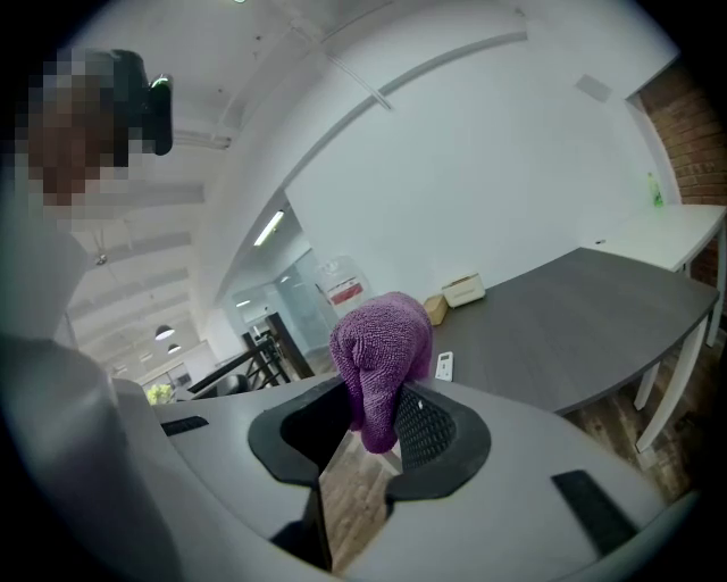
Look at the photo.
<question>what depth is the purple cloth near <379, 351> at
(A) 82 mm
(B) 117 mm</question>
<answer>(A) 82 mm</answer>
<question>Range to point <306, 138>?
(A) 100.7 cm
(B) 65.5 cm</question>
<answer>(A) 100.7 cm</answer>
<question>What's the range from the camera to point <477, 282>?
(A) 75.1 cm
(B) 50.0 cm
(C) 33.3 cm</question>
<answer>(A) 75.1 cm</answer>
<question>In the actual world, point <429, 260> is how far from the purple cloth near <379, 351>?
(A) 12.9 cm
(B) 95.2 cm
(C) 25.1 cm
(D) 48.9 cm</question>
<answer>(B) 95.2 cm</answer>
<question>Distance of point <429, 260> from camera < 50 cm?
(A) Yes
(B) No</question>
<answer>(B) No</answer>
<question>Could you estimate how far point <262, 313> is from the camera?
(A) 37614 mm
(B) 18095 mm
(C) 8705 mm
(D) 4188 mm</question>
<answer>(D) 4188 mm</answer>
